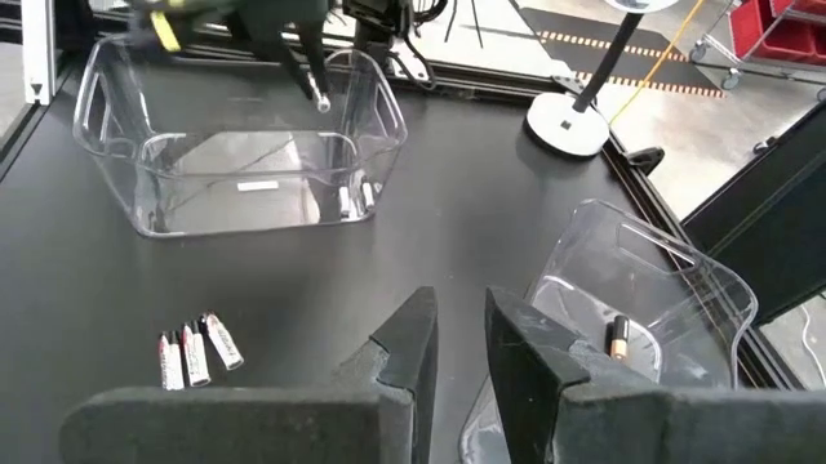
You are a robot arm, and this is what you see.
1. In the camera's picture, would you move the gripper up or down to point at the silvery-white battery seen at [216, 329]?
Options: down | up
down
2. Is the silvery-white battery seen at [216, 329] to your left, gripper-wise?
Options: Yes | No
Yes
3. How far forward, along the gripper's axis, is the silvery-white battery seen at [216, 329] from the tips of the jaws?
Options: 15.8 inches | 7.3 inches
7.3 inches
